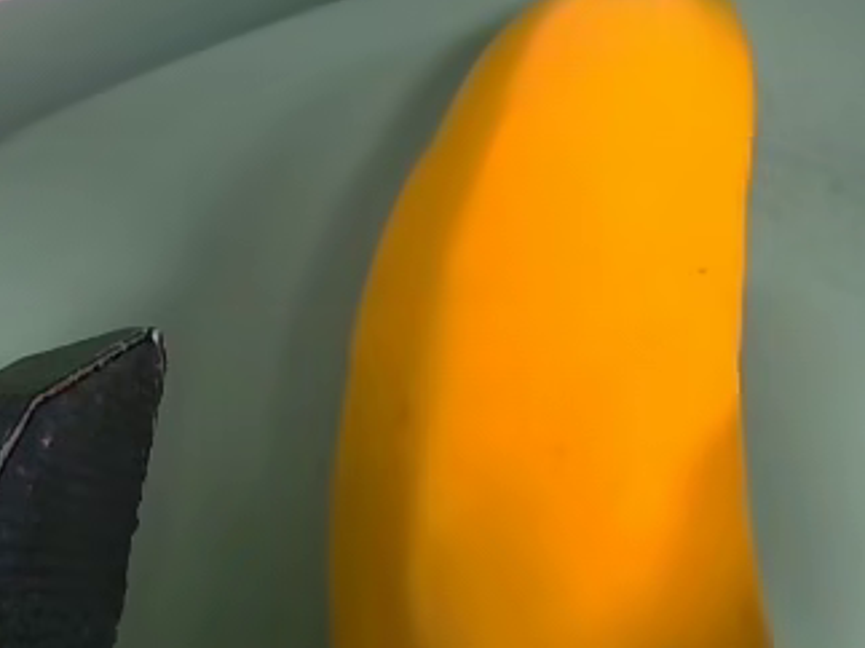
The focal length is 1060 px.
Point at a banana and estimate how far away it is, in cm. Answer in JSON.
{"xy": [569, 477], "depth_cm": 9.0}
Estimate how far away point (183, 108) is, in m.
0.14
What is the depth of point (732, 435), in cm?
10.0
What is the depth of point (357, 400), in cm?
10.1
